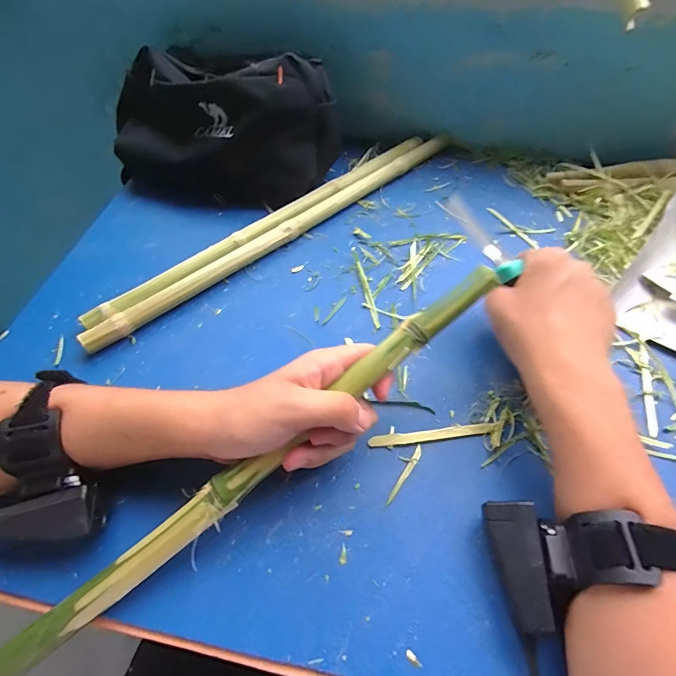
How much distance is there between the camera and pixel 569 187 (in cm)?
47.3

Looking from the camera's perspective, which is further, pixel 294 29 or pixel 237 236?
pixel 294 29

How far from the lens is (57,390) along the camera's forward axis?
0.851 feet

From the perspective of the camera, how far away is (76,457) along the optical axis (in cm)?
24.9

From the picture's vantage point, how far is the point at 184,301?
382 millimetres

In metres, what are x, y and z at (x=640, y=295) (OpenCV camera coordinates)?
(0.304, -0.043, 0.380)

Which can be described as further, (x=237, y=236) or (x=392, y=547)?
(x=237, y=236)

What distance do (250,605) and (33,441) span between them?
172 millimetres

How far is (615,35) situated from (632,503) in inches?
19.96

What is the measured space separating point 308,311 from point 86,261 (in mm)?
258

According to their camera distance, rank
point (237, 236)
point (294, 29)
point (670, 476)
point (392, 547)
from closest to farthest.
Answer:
point (392, 547)
point (670, 476)
point (237, 236)
point (294, 29)

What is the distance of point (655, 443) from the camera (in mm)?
297

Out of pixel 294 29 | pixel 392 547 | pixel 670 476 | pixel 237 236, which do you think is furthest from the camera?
pixel 294 29

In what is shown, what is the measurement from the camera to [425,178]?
505mm

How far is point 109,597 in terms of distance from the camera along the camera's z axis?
23.1 cm

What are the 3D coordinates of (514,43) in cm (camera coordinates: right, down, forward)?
(20.7, -34.6, 44.6)

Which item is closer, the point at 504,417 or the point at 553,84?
the point at 504,417

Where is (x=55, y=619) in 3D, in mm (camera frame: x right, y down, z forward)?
(-167, 166, 224)

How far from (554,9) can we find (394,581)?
0.58 m

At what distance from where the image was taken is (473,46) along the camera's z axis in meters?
0.46

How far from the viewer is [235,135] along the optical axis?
1.382 feet

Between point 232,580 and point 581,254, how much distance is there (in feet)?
1.49
